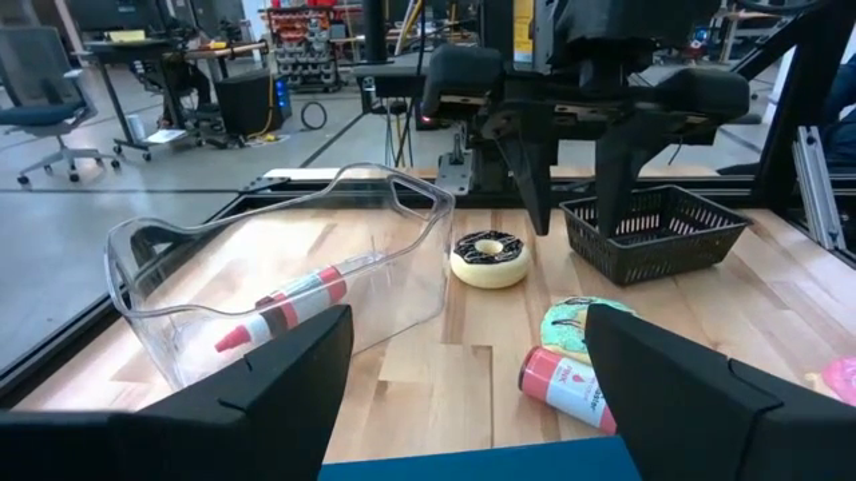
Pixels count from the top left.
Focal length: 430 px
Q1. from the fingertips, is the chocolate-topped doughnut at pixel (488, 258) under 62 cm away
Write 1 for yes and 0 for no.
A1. 1

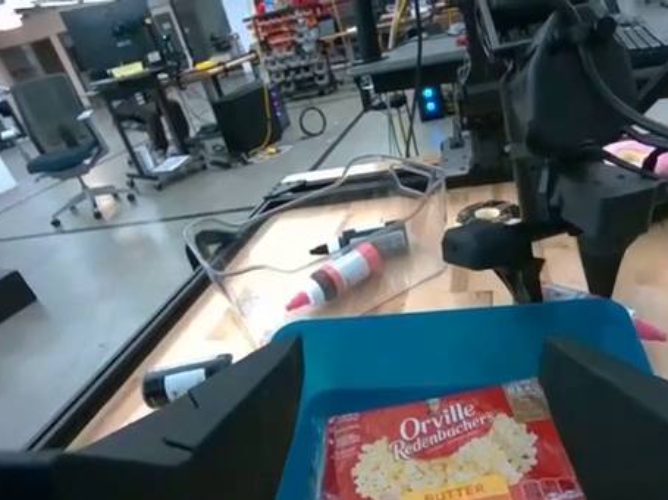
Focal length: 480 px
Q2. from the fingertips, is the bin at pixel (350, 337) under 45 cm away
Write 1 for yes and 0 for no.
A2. 1

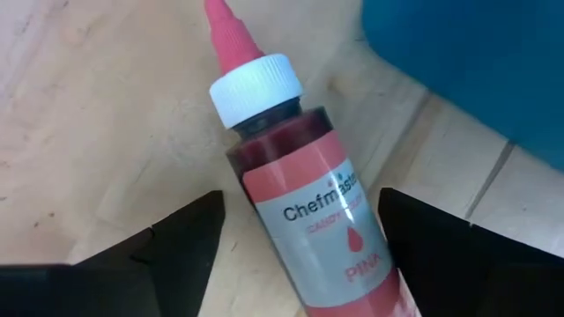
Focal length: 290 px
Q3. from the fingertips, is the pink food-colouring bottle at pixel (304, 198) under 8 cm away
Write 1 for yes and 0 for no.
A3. 1

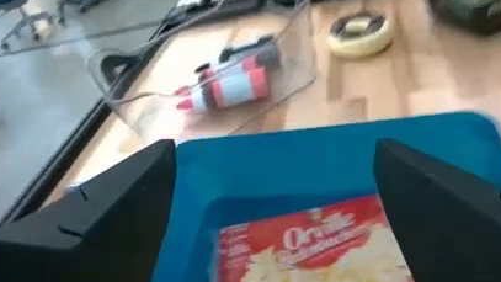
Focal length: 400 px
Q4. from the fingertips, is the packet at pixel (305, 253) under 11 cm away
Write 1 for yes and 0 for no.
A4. 0

